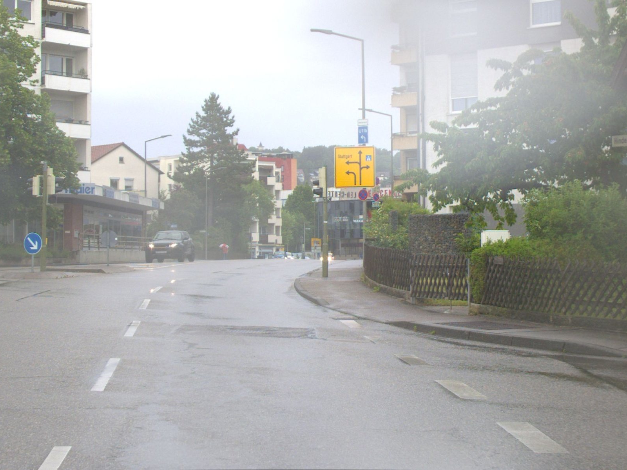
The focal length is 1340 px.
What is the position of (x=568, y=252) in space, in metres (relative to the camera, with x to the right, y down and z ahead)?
(4.12, 0.27, 21.79)

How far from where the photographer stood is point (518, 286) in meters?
21.2

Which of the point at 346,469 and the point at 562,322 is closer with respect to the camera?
the point at 346,469

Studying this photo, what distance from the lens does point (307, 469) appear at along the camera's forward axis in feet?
27.4

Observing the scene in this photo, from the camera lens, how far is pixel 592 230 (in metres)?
22.3

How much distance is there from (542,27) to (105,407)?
4009 centimetres

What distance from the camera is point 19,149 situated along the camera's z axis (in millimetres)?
59937

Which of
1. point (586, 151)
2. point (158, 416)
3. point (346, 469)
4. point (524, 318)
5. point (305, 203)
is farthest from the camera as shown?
point (305, 203)

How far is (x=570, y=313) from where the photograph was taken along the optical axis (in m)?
19.9

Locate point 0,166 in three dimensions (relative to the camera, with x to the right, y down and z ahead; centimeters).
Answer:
(-1398, -303, 5970)

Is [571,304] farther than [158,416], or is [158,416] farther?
[571,304]

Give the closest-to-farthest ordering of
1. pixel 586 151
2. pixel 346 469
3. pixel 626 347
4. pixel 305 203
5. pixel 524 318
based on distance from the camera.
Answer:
1. pixel 346 469
2. pixel 626 347
3. pixel 524 318
4. pixel 586 151
5. pixel 305 203

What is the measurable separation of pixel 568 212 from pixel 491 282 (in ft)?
5.52

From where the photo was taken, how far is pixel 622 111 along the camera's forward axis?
26.1 m

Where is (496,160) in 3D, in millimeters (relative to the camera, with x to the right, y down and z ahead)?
(3773, -1522, 27804)

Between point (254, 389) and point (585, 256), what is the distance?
10.6 m

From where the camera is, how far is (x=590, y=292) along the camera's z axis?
762 inches

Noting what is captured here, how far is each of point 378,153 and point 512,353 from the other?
1261 inches

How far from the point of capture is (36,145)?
61271 millimetres

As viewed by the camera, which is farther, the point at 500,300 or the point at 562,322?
the point at 500,300

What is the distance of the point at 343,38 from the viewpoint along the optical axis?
159ft

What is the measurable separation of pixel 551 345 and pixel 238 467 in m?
9.61

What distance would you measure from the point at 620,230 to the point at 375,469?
14732 millimetres
